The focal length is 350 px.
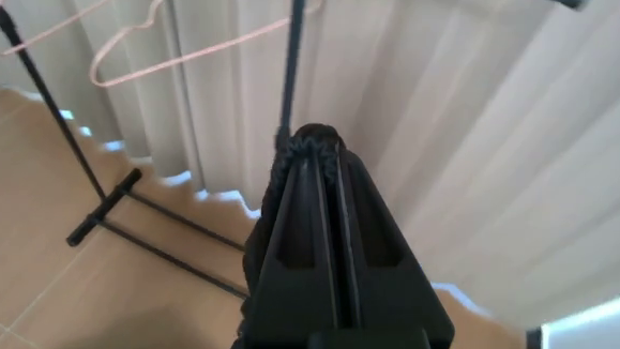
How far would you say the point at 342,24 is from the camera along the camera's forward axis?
749 mm

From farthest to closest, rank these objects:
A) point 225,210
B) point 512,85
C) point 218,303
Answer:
point 225,210, point 218,303, point 512,85

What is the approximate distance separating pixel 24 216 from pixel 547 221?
1.827 m

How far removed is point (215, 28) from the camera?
0.911 metres

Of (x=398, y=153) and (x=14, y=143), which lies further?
(x=14, y=143)

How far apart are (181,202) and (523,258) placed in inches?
50.76

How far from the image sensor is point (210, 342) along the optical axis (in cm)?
119.3

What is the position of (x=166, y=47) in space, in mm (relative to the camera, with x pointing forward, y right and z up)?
(1048, -435, 386)

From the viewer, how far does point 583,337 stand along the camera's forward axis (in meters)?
1.120

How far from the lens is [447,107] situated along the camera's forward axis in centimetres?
82.0

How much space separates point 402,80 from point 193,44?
1.863 ft

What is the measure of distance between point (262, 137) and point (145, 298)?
72.8 cm

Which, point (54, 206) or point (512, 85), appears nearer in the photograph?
point (512, 85)

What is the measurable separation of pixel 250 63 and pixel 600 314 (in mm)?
1289

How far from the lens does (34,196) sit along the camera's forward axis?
1.420m

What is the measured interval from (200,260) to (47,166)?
842 millimetres

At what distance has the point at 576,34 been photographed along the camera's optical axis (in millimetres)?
600

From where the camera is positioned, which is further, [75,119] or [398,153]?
[75,119]

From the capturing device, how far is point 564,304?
45.47 inches

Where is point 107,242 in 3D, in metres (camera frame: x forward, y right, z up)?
(1.350, -0.794, -0.268)

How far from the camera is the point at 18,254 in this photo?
1.270m

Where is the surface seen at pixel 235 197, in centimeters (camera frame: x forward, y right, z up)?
(155.4, -33.2, -10.2)

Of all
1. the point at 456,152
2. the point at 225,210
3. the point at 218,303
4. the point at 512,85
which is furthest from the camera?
the point at 225,210
